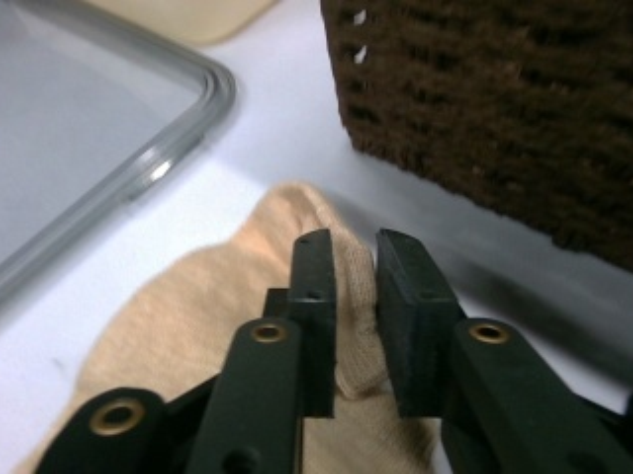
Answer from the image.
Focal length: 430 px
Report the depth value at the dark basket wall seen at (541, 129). It's roughly 0.108 m from the lens.
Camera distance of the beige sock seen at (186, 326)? Depth: 0.113 m.
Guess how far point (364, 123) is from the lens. Approximately 0.151 m.
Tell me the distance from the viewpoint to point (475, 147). Somewhere near 0.125 m.
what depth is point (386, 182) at I'd estimate 0.154 m.
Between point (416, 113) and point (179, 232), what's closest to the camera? That's point (416, 113).
